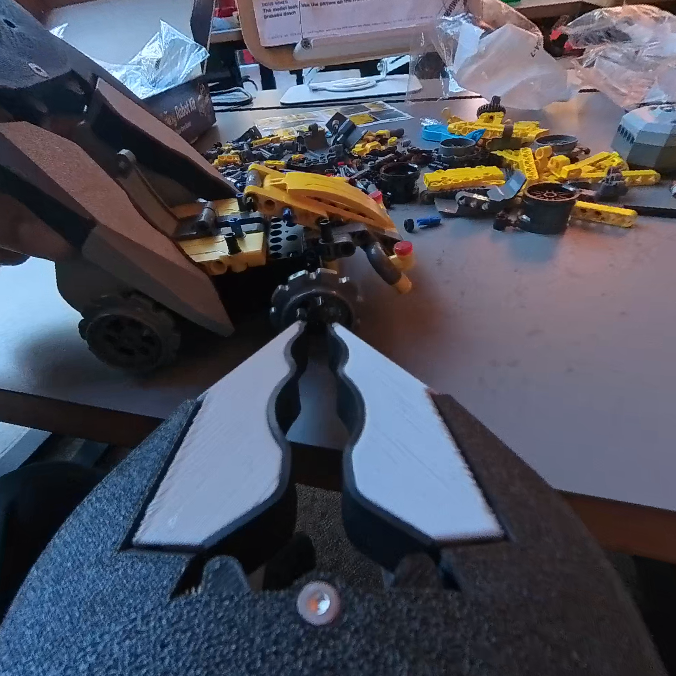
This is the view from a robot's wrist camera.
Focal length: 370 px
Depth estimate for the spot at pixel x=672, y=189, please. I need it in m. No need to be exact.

0.27 meters.

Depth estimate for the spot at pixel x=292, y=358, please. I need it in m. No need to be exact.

0.11 meters.

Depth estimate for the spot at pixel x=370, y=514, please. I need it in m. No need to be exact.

0.07 meters.

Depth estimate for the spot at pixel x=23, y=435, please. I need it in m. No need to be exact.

1.00 meters.

